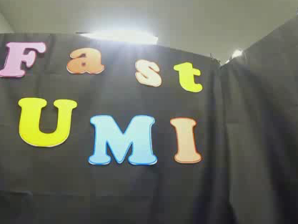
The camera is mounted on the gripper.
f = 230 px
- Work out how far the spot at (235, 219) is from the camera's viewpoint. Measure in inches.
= 42.9
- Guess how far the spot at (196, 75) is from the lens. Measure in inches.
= 65.8
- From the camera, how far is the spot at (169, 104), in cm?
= 146.5
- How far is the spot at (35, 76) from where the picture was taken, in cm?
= 132.0
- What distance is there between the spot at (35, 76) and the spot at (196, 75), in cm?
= 107.9
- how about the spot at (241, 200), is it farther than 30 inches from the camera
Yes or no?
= Yes.
